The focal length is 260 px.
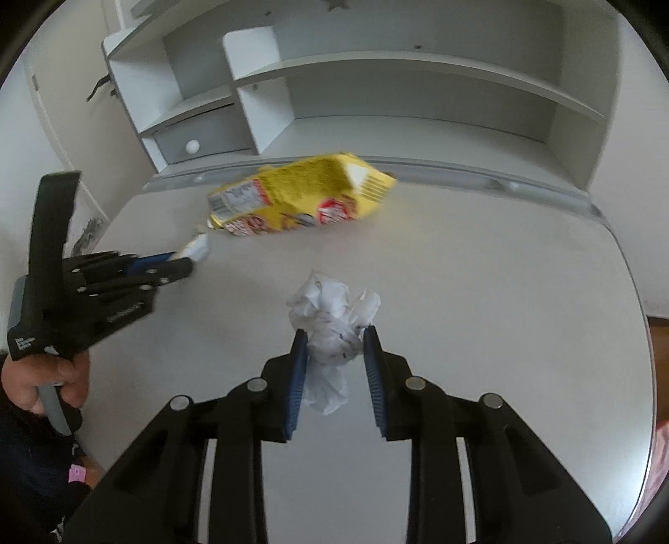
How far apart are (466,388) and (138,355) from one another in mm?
257

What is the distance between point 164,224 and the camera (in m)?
0.275

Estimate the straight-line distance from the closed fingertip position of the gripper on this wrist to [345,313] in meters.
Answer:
0.025

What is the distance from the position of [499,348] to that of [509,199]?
0.170 metres

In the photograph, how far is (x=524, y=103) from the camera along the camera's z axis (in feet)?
0.856

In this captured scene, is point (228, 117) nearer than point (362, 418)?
No

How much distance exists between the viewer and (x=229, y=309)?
0.187m

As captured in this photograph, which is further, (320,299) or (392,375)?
(320,299)

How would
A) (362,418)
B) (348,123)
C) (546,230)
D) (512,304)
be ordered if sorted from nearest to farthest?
(362,418) < (512,304) < (546,230) < (348,123)

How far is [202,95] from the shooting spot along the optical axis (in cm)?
34.8

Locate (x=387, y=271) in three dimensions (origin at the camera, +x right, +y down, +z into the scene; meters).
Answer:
(0.039, -0.002, 0.187)

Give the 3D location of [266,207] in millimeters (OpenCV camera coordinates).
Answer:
(-56, -53, 197)

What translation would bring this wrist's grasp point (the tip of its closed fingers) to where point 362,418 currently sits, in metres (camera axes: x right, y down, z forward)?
(0.015, 0.046, 0.001)

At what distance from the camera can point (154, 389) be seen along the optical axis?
0.151 m

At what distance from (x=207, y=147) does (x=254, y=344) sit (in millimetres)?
353

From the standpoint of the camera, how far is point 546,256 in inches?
6.76

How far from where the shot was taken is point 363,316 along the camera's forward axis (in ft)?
0.373

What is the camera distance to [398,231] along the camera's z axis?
21.0 cm

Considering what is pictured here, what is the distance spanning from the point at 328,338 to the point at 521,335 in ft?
0.448

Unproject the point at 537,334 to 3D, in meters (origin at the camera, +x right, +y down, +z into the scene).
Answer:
(0.144, 0.043, 0.137)

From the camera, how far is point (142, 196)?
34.9 centimetres

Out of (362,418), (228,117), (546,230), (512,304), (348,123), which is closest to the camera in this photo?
(362,418)

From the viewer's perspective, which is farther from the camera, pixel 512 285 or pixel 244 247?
pixel 244 247

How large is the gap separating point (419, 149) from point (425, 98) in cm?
13.5

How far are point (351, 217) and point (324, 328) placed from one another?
12.0 centimetres

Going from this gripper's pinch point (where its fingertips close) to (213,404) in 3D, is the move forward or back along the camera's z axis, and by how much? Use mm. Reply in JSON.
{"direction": "back", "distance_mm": 58}

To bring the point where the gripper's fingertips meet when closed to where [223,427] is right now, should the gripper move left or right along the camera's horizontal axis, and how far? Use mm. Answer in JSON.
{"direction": "left", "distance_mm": 32}
